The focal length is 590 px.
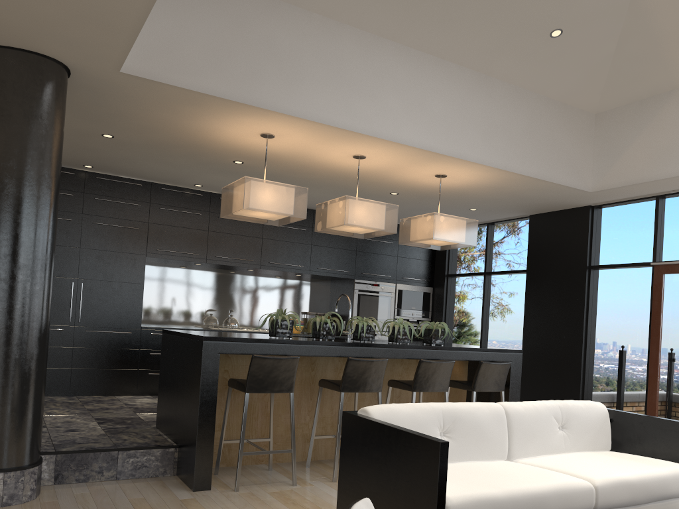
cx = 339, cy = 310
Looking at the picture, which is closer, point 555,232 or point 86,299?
point 86,299

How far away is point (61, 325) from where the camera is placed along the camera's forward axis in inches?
252

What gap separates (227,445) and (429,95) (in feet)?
11.1

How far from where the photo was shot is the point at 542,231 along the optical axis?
23.8 ft

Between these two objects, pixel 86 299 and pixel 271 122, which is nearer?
pixel 271 122

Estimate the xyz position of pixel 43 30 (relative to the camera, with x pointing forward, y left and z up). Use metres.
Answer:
(3.25, 1.64, 1.55)

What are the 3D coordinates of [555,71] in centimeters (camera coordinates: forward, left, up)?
(536, -198, 219)

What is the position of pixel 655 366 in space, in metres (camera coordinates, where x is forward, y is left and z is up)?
(5.90, -3.19, -0.57)

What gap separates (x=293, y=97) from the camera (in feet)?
14.3

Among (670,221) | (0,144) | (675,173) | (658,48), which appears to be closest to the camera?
(0,144)

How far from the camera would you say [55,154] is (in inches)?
145

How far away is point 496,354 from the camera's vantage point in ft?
17.8

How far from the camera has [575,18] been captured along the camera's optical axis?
4729mm

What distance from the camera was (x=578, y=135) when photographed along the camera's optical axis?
19.6 ft

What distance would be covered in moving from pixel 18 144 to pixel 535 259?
5808 millimetres

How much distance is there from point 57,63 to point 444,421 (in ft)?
10.5

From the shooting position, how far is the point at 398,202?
7.18 m

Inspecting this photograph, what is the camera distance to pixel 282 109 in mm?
4319

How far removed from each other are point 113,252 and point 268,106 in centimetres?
326

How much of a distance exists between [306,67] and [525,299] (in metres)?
4.32

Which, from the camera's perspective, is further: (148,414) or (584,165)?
(584,165)

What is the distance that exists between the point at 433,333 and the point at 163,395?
242 centimetres

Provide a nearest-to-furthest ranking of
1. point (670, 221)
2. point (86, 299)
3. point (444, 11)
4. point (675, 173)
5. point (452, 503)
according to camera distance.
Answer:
point (452, 503) → point (444, 11) → point (675, 173) → point (670, 221) → point (86, 299)
